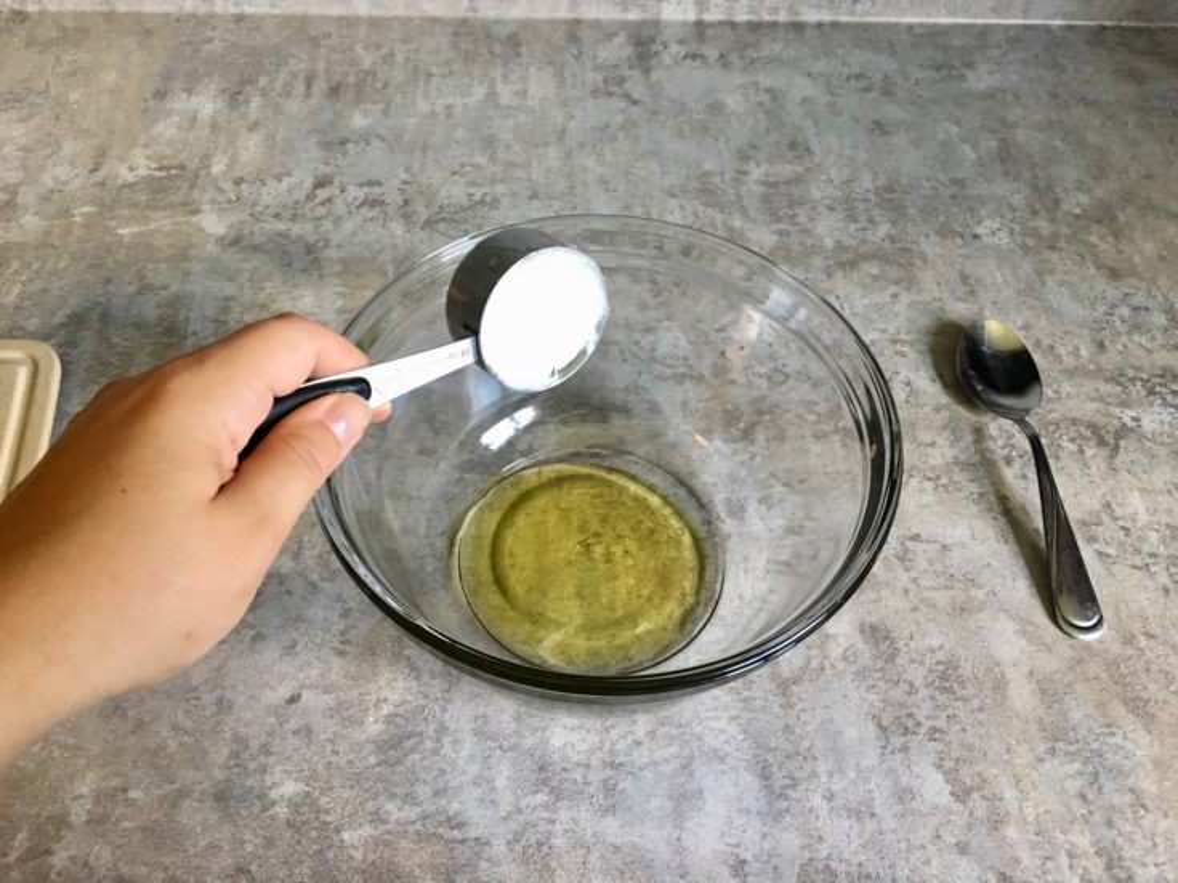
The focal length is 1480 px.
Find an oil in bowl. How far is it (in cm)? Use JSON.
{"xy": [590, 564], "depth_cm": 60.7}
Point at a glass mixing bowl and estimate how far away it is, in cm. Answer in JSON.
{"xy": [653, 409], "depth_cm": 65.4}
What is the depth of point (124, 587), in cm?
45.4
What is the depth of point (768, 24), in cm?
81.3
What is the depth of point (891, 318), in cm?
67.6
